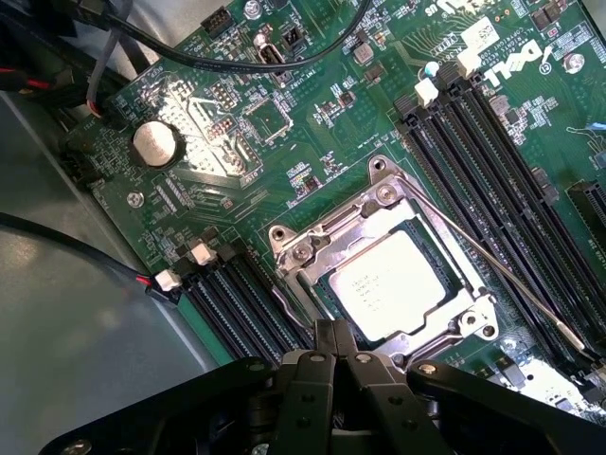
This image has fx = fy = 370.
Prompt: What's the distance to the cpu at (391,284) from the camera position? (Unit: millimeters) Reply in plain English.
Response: Roughly 166mm.

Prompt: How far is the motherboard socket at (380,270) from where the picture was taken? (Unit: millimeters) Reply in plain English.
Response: That's 166mm.

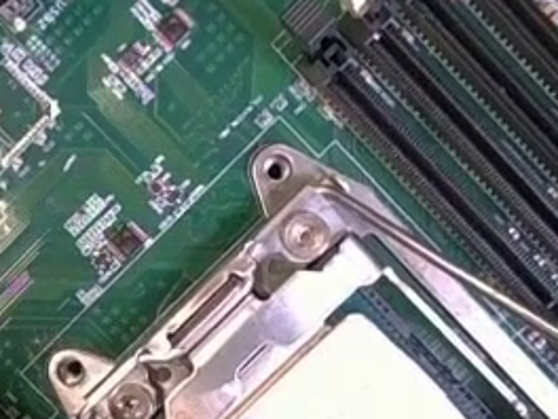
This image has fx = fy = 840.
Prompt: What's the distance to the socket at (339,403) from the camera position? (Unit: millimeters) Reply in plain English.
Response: Roughly 156mm.

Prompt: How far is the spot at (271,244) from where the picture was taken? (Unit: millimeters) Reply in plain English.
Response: That's 157mm.

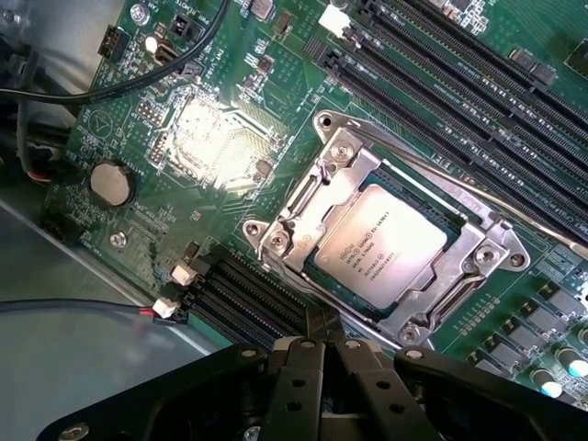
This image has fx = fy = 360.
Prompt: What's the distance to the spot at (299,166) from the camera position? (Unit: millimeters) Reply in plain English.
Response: Roughly 150mm.

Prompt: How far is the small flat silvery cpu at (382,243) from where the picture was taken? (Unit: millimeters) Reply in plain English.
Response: That's 143mm.

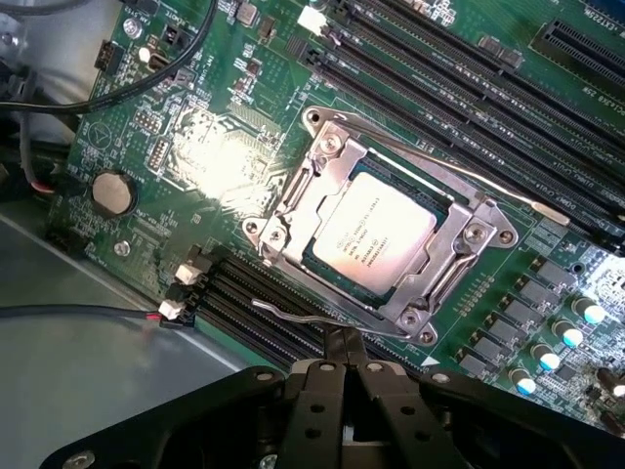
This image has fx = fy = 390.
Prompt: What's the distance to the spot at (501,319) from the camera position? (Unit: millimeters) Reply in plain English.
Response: Roughly 159mm.

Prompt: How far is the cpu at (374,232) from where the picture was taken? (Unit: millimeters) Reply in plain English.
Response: That's 159mm.

